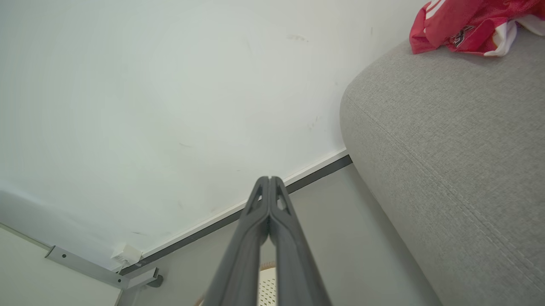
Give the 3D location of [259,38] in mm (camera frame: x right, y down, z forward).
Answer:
(-30, -307, 482)

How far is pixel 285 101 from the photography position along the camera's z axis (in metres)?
0.579

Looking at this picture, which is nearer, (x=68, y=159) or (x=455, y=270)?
(x=455, y=270)

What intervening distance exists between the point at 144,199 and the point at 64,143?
0.966 ft

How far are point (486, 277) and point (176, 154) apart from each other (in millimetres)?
703

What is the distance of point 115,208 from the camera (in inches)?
30.51

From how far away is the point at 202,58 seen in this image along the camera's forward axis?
0.498 m

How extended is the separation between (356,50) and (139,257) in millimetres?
1155

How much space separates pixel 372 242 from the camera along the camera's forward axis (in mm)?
513

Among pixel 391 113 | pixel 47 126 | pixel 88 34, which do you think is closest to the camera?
pixel 391 113

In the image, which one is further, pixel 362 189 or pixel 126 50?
pixel 362 189

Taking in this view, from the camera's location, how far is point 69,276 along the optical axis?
69.3cm

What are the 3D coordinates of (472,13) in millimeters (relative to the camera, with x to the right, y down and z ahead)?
(222, -173, 211)

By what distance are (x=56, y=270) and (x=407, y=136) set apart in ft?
3.539

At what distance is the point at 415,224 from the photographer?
23.9cm

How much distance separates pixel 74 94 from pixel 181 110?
0.276m

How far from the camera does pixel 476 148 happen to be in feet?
0.599

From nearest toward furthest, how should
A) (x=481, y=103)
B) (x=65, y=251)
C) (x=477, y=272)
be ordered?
1. (x=477, y=272)
2. (x=481, y=103)
3. (x=65, y=251)

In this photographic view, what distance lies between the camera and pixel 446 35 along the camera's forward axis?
0.811 ft

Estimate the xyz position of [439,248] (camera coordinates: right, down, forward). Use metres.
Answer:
(0.172, 0.082, 0.205)

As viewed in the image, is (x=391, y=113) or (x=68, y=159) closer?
(x=391, y=113)

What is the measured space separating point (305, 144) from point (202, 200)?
441 millimetres

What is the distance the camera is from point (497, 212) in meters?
0.155
